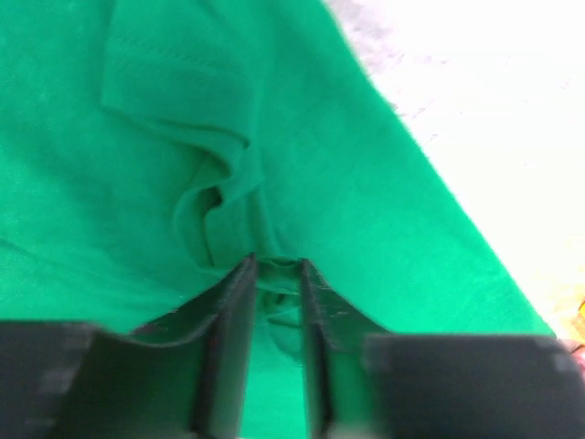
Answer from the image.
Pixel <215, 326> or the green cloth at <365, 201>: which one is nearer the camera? pixel <215, 326>
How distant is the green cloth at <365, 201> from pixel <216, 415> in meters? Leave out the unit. 0.145
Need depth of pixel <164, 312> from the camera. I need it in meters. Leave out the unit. 0.175
